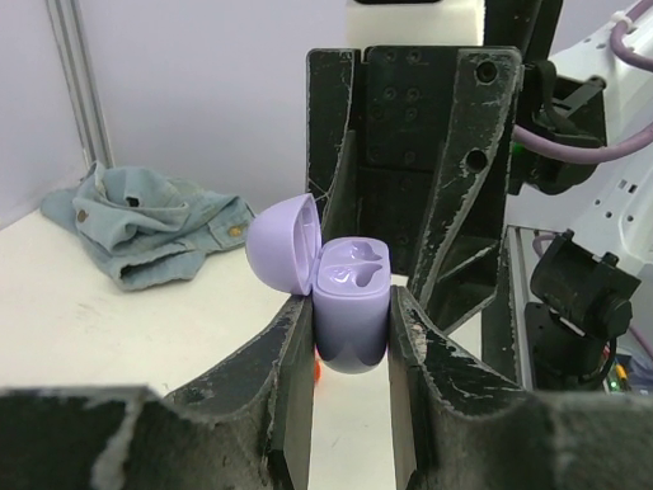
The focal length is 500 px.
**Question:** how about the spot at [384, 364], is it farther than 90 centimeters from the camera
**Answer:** no

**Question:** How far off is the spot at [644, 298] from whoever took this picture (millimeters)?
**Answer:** 628 millimeters

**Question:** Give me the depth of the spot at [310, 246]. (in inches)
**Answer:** 5 inches

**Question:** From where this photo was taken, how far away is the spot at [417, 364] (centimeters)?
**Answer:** 9 centimeters

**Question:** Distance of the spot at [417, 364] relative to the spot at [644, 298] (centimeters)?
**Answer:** 68 centimeters

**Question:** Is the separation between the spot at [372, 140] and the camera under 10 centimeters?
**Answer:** no

